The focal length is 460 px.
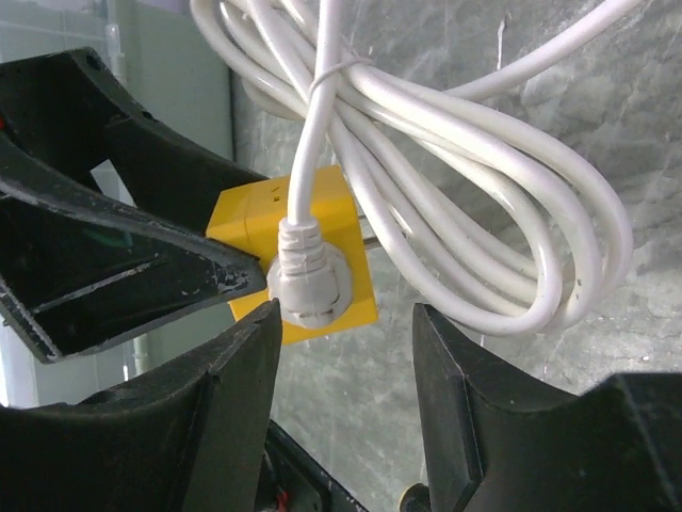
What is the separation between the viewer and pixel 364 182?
14.2 cm

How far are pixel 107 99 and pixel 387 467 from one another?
275 mm

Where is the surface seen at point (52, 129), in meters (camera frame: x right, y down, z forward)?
(-0.122, -0.054, 0.201)

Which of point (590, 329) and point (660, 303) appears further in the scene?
point (590, 329)

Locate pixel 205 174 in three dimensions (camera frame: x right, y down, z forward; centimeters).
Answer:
(-6.6, -4.0, 22.8)

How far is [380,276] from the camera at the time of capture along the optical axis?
30.3 centimetres

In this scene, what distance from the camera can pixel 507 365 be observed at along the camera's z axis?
9.1cm

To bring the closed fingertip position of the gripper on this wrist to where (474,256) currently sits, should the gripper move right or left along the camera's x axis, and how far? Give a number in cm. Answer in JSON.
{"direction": "right", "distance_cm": 3.8}

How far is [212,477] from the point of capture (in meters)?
0.08

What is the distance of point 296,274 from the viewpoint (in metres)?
0.15

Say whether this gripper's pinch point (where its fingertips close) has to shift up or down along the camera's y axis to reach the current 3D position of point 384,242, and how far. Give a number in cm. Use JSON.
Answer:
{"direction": "up", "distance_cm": 2.2}

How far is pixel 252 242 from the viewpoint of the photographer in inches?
6.94

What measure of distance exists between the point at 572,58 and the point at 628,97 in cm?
3.0

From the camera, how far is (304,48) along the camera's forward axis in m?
0.15

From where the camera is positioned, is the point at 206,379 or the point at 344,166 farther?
the point at 344,166

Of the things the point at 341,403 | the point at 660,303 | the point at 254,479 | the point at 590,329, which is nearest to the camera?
the point at 254,479

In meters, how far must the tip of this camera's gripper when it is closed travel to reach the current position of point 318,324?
0.02

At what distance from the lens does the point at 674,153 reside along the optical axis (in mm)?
156

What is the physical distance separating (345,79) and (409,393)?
0.677ft

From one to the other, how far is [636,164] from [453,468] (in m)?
0.14

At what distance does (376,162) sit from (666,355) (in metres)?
0.13

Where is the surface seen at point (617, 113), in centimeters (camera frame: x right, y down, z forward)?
(10.6, -5.5, 17.1)

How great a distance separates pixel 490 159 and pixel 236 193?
0.406ft

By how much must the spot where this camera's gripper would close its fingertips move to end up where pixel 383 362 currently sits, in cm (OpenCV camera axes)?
(2.6, 5.3, 15.8)

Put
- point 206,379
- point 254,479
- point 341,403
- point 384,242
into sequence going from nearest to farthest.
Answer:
point 206,379
point 254,479
point 384,242
point 341,403

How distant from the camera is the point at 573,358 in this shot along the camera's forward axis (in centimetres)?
19.5

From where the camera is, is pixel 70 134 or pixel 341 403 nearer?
pixel 70 134
